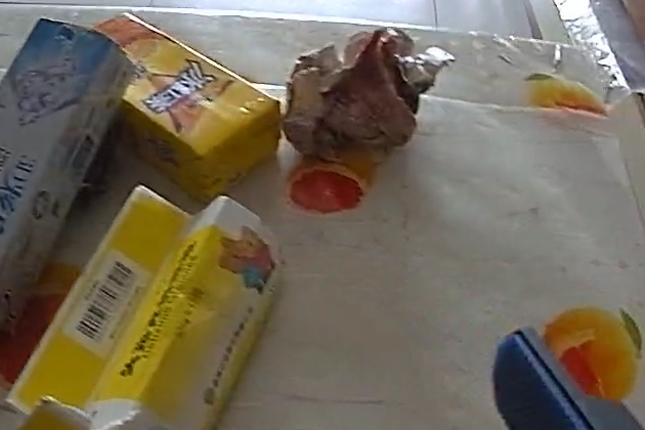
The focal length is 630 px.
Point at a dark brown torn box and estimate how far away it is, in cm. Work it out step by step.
Position in the image: (354, 100)
Endpoints: (324, 157), (390, 29)
Apparent span = √((390 - 324)² + (157 - 29)²) = 144 px
Real span ≈ 7.5 cm
Distance = focal length · real span / apparent span = 630 · 7.5 / 144 = 32.8 cm
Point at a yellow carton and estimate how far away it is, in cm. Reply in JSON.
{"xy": [127, 382], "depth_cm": 20.9}
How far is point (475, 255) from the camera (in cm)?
28.3
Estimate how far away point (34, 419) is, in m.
0.170
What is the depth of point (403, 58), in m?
0.314
